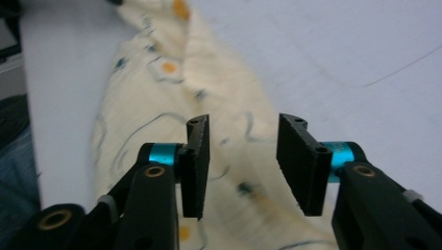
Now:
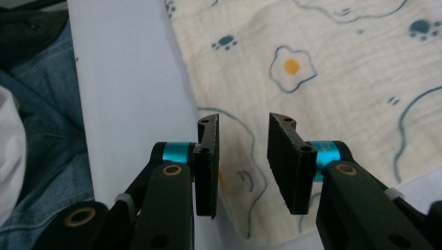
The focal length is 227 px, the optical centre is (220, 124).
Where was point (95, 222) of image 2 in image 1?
on the gripper
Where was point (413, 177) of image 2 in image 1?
out of view
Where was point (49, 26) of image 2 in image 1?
[15, 116]
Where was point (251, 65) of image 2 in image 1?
hidden
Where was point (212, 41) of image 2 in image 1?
hidden
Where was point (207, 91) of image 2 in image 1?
hidden
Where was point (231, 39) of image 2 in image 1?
hidden
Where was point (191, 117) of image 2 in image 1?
hidden
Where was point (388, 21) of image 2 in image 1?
hidden
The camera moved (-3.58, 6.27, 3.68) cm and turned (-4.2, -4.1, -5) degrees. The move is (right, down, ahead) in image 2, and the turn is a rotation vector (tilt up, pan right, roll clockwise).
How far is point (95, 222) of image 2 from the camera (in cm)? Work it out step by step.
In image 1: it moves with the camera, so can't triangulate
Depth by eye ≈ 5.2 cm
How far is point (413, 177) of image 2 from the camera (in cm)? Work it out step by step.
In image 1: out of view, so can't triangulate
Depth by eye ≈ 10.5 cm
